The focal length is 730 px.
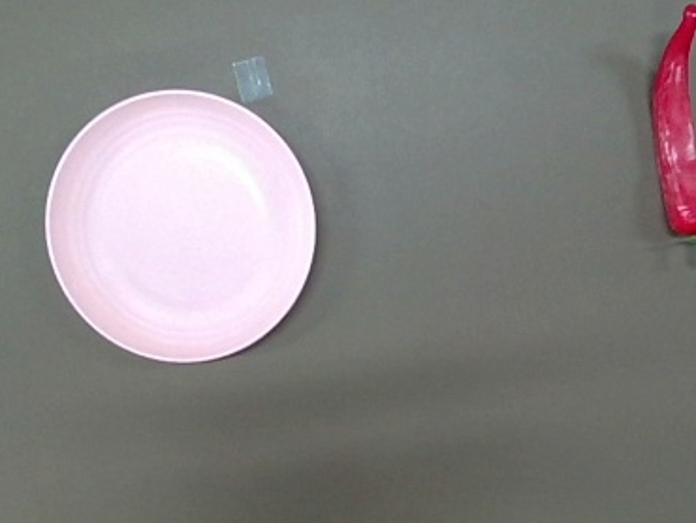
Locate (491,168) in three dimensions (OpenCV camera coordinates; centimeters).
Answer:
(10.7, -6.9, 55.3)

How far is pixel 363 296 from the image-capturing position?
55.8 centimetres

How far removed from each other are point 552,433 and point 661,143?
0.232 m

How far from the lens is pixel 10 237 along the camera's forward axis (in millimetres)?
555

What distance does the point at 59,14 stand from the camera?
21.47 inches

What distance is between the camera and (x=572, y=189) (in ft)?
1.818

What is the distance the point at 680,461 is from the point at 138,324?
433mm

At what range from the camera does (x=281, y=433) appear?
0.564 m

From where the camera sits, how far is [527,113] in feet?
1.806

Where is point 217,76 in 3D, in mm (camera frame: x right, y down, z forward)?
(-97, -136, 548)

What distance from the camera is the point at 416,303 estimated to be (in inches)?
21.97

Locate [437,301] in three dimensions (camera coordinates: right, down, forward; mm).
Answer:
(68, 32, 558)

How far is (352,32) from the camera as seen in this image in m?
0.546

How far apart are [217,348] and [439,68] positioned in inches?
10.39

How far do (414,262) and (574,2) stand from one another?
222mm

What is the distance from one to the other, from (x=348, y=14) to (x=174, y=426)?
339 millimetres

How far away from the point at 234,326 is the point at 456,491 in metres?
0.217

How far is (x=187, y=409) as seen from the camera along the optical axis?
1.846 ft
